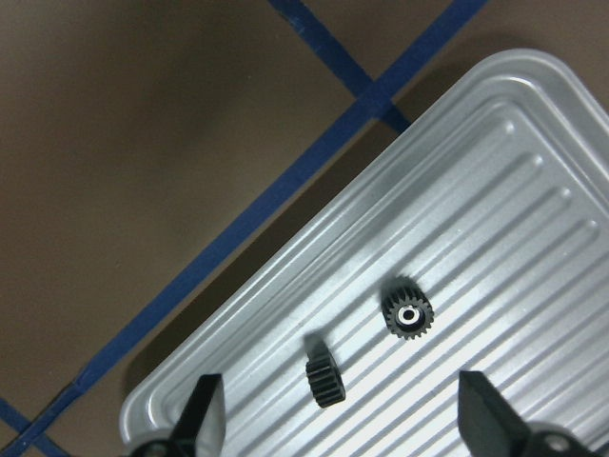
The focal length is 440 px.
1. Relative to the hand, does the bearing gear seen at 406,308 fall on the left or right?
Right.
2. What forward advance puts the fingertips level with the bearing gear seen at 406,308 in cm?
Roughly 3.9 cm.
